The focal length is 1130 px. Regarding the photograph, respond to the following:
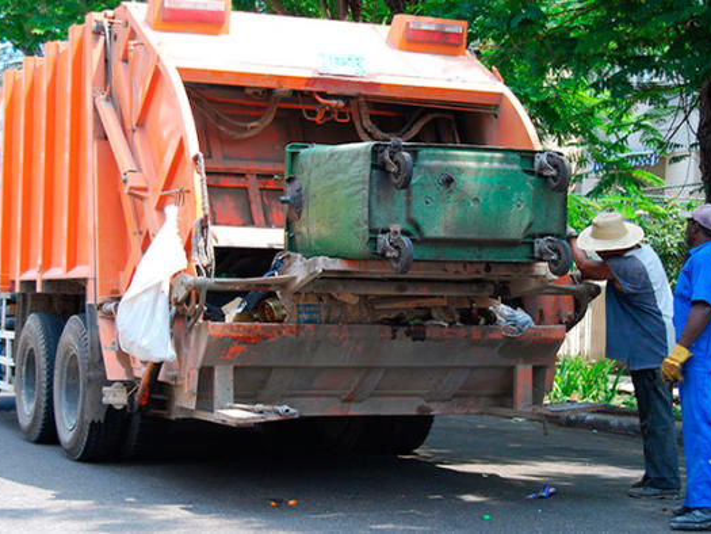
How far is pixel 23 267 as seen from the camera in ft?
30.6

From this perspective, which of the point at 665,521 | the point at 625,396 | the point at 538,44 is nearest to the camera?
the point at 665,521

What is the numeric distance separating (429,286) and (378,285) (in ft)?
1.04

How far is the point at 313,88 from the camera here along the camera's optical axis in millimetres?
7136

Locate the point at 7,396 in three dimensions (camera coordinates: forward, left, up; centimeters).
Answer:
(1288, 393, -146)

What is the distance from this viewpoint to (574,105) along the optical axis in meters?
11.3

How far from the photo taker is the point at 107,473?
292 inches

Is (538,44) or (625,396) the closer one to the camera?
(538,44)

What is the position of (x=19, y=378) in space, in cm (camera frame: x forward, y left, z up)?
(917, 270, -90)

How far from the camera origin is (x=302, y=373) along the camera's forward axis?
6.42 metres

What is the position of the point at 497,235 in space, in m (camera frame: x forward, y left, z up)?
(5.86, -0.74, 0.16)

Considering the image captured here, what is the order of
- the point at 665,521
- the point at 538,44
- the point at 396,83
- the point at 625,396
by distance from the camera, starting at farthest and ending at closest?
the point at 625,396 → the point at 538,44 → the point at 396,83 → the point at 665,521

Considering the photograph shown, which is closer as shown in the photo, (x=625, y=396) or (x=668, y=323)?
(x=668, y=323)

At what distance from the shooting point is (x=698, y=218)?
594 centimetres

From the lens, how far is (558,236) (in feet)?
20.0

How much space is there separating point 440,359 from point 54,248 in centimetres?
349

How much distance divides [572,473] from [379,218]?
3057mm

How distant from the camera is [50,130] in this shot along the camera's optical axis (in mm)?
8790

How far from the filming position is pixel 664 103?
10702 mm

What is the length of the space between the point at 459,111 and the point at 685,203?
7507 millimetres

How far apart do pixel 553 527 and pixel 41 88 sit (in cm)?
553

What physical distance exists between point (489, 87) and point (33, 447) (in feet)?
14.3

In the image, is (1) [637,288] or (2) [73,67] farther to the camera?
(2) [73,67]
